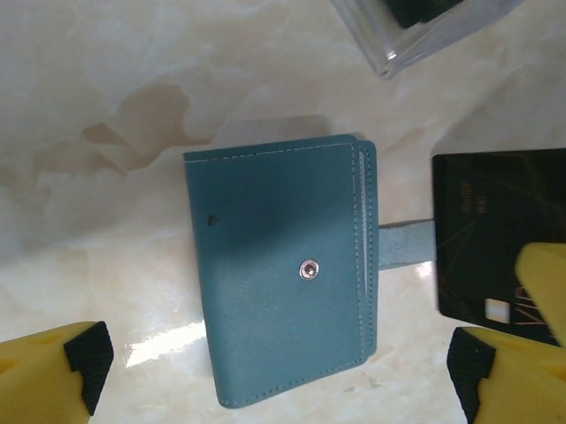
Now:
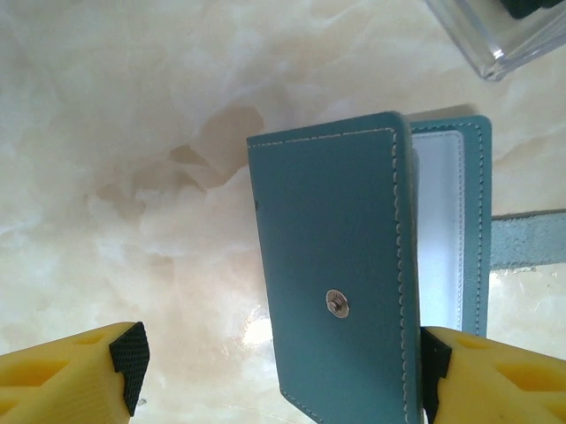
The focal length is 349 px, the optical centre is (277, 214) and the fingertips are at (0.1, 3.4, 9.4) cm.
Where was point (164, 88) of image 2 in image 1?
[73, 58]
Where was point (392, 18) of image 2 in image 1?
[306, 14]
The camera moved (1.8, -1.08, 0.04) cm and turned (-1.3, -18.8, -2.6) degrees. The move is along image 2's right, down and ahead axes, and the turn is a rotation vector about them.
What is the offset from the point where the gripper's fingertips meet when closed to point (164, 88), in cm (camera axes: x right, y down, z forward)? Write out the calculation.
Match in image 1: (73, 58)
Lens distortion: small
Corrected for the turn = (73, 58) rotated by (1.3, 18.8, 2.6) degrees = (211, 62)
Shift in x = 211 - 164 = 47 px
Pixels from centre = 211 - 277 = -66 px
Depth = (focal length * move right - pixels from centre * move ahead) / shift = (349 * 1.8 - (-66) * 0.04) / 47 = (628.2 - (-2.64)) / 47 = 630.84 / 47 = 13.4 cm
Right of the camera = (x - centre x) * depth / focal length = (164 - 277) * 13.4 / 349 = -4.3 cm
Down from the camera = (y - centre y) * depth / focal length = (88 - 214) * 13.4 / 349 = -4.8 cm
Offset = (right, down, depth) - fingertips = (-4.3, -4.8, 13.4) - (0.1, 3.4, 9.4) = (-4.4, -8.2, 4.0) cm
Would the fingertips close on that exact spot? no
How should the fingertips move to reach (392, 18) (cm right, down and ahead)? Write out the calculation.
Match in image 1: (306, 14)
Lens distortion: small
Corrected for the turn = (306, 14) rotated by (1.3, 18.8, 2.6) degrees = (441, -11)
Shift in x = 441 - 392 = 49 px
Pixels from centre = 441 - 277 = 164 px
Depth = (focal length * move right - pixels from centre * move ahead) / shift = (349 * 1.8 - 164 * 0.04) / 49 = (628.2 - 6.56) / 49 = 621.64 / 49 = 12.7 cm
Right of the camera: about 4.2 cm
Down from the camera: about -7.3 cm
Offset = (right, down, depth) - fingertips = (4.2, -7.3, 12.7) - (0.1, 3.4, 9.4) = (4.1, -10.7, 3.3) cm
Would the fingertips close on that exact spot? no
